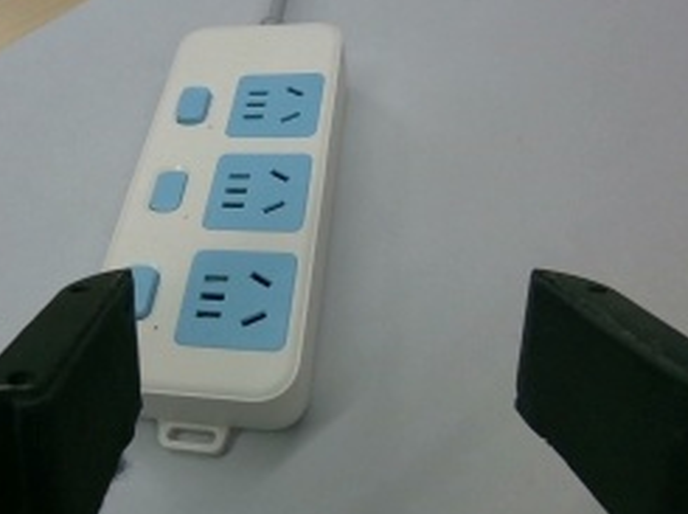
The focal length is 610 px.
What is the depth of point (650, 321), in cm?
8.1
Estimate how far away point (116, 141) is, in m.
0.278
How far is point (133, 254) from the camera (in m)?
0.204
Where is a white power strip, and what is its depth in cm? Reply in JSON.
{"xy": [237, 217], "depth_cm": 20.5}
